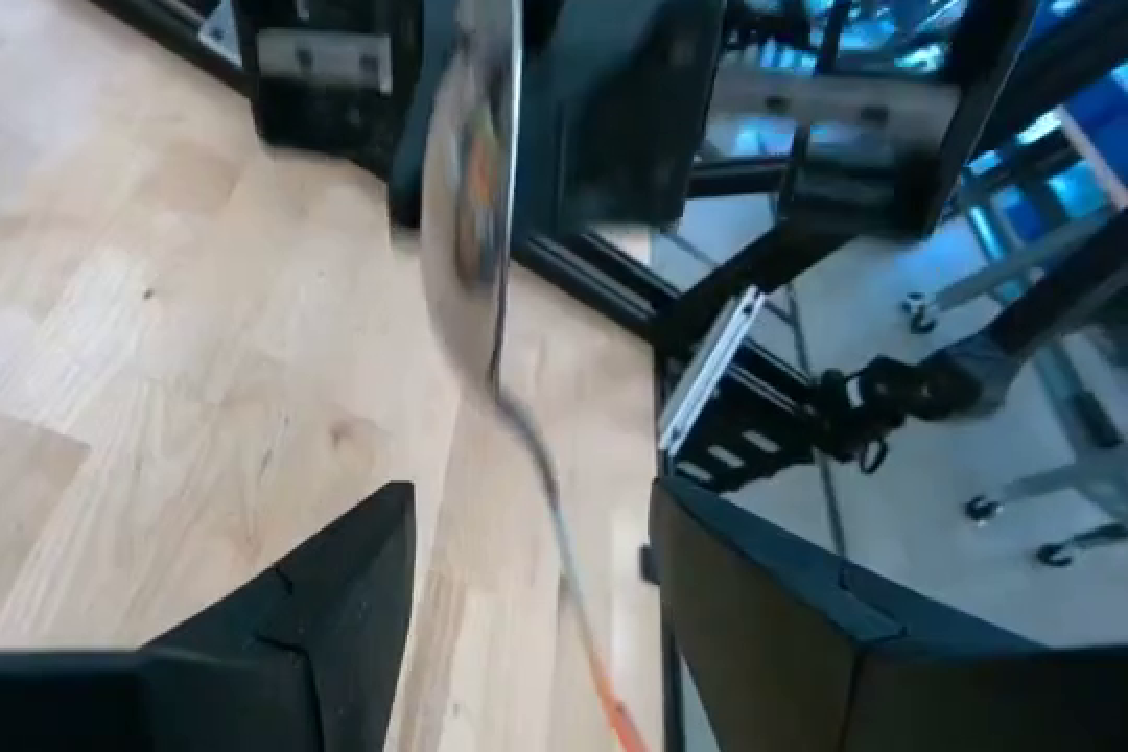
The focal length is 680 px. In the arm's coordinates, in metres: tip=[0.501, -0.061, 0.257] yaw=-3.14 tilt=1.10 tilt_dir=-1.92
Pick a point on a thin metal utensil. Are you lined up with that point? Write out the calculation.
Thin metal utensil: at (475, 115)
Where the gripper would land, going straight down: (145, 733)
Error right in the image ≈ -0.027 m, after correcting for the viewing angle (in raw pixels, the point is right of the landing spot)
Error up in the image ≈ 0.053 m
Image right, in the arm's axes = (cos(yaw), sin(yaw)) = (cos(-3.14), sin(-3.14)) = (-1.000, -0.002)
Image up, in the arm's axes = (-sin(yaw), cos(yaw)) = (0.002, -1.000)
Move = error right · image right + error up · image up = -0.027 · (-1.000, -0.002) + 0.053 · (0.002, -1.000) = (0.027, -0.053) m
Goal = tip + move = (0.501, -0.061) + (0.027, -0.053) = (0.528, -0.114) m
Distance to move = √(0.027² + (-0.053)²) = 0.059 m
Lined up (within 0.02 m)? 0.059 ≥ 0.02, so no
